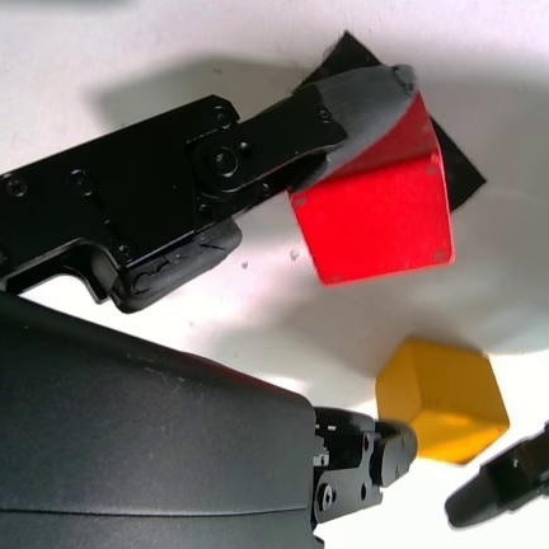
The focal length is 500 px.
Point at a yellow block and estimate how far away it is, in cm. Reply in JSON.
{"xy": [436, 386], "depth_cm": 24.6}
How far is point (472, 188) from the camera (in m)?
0.20
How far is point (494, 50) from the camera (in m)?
0.17
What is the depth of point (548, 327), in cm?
25.5
